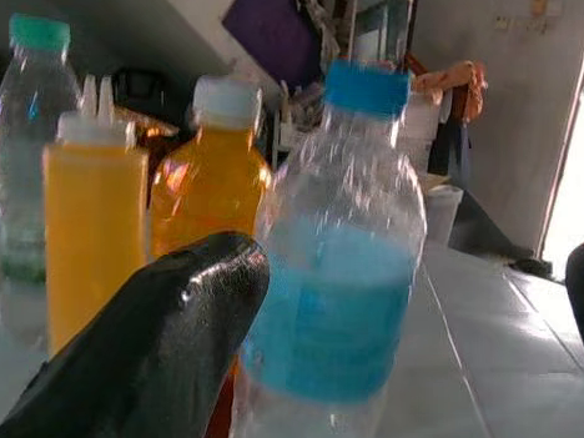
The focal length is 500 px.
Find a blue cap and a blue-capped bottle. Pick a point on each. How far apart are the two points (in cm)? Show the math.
Blue cap: pixel (363, 90), depth ≈ 17.0 cm
Blue-capped bottle: pixel (341, 221), depth ≈ 16.7 cm
Offset across the image ≈ 4.5 cm
Depth offset = 17.0 - 16.7 = 0.3 cm
Distance = √(offset across the image² + depth offset²) = √(4.5² + 0.3²) = 4.5 cm
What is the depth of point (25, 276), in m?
0.323
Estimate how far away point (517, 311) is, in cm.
53.6
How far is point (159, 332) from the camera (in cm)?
6.2
